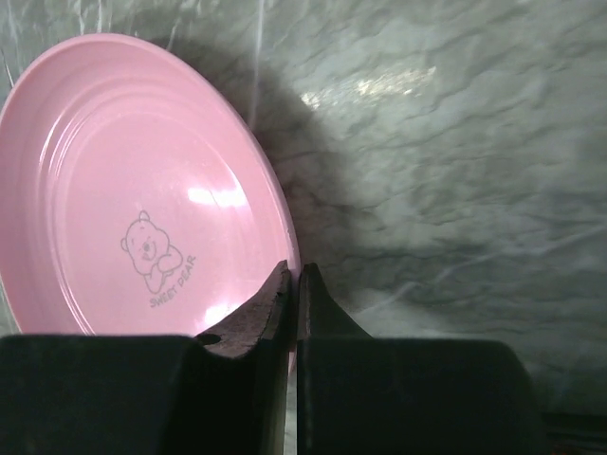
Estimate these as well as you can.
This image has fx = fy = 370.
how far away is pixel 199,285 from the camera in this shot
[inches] Pixel 199,285 sits about 7.1 in away.
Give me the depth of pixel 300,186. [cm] Roughly 15.2 cm.
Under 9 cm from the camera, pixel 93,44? no
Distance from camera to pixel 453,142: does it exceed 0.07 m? yes
